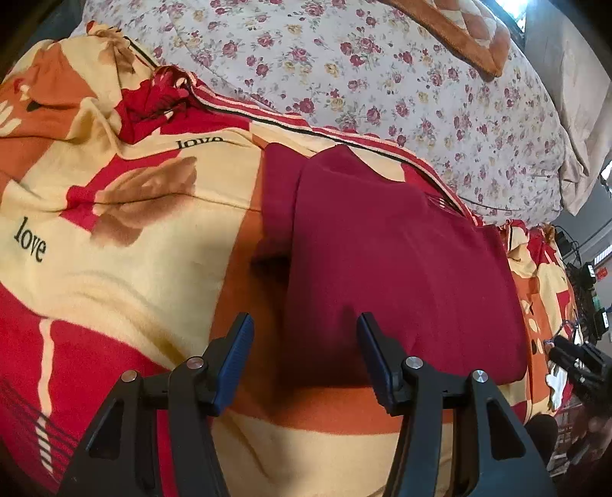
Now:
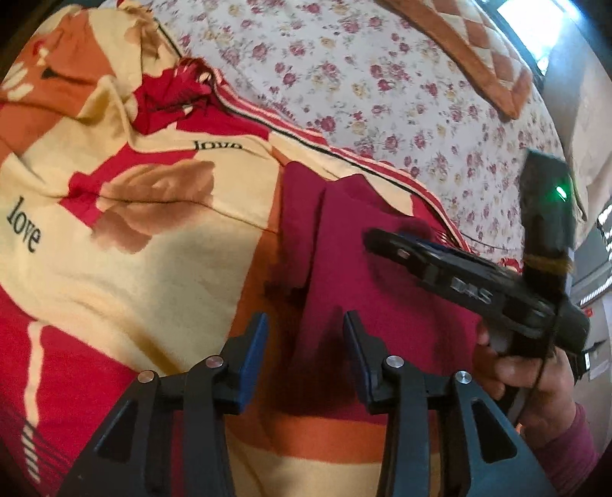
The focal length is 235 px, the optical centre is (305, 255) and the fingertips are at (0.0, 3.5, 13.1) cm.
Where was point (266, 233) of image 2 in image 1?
[248, 212]
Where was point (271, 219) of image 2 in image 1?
[254, 199]
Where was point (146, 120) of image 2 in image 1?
[130, 131]
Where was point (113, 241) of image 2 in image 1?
[109, 239]
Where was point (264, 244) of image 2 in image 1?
[248, 222]
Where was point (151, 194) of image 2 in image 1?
[140, 193]
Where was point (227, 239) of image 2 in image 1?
[211, 222]
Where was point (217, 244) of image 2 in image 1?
[202, 227]
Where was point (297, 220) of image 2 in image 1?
[277, 197]
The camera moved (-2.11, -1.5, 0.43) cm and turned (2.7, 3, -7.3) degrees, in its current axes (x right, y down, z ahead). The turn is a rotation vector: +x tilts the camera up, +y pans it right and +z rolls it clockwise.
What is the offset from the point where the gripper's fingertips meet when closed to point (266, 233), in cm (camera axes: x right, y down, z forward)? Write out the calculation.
Match in image 1: (248, 212)
Lens distortion: small
Without the rotation = (248, 212) rotated by (-2.7, -3, 7.3) degrees = (241, 215)
Disparity in x = 241 − 266 = -25 px
Pixels from centre = 241 − 305 = -64 px
Depth = (focal length × move right − pixels from centre × move ahead) ÷ disparity = (235 × (-2.11) − (-64) × 0.43) ÷ (-25) = (-495.85 − (-27.52)) ÷ (-25) = -468.33 ÷ (-25) = 18.7 cm
Right of the camera = (x − centre x) × depth ÷ focal length = (266 − 305) × 18.7 ÷ 235 = -3.1 cm
Down from the camera = (y − centre y) × depth ÷ focal length = (233 − 255) × 18.7 ÷ 235 = -1.8 cm
Offset = (right, down, depth) − fingertips = (-3.1, -1.8, 18.7) − (0.0, 3.5, 13.1) = (-3.1, -5.3, 5.6) cm
Would closing now pinch that exact spot? no
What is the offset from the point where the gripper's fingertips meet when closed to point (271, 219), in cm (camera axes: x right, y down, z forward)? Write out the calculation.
Match in image 1: (254, 199)
Lens distortion: small
Without the rotation = (254, 199) rotated by (-2.7, -3, 7.3) degrees = (248, 203)
Disparity in x = 248 − 271 = -23 px
Pixels from centre = 248 − 305 = -57 px
Depth = (focal length × move right − pixels from centre × move ahead) ÷ disparity = (235 × (-2.11) − (-57) × 0.43) ÷ (-23) = (-495.85 − (-24.51)) ÷ (-23) = -471.34 ÷ (-23) = 20.5 cm
Right of the camera = (x − centre x) × depth ÷ focal length = (271 − 305) × 20.5 ÷ 235 = -3.0 cm
Down from the camera = (y − centre y) × depth ÷ focal length = (219 − 255) × 20.5 ÷ 235 = -3.1 cm
Offset = (right, down, depth) − fingertips = (-3.0, -3.1, 20.5) − (0.0, 3.5, 13.1) = (-3.0, -6.6, 7.4) cm
Would closing now pinch that exact spot? no
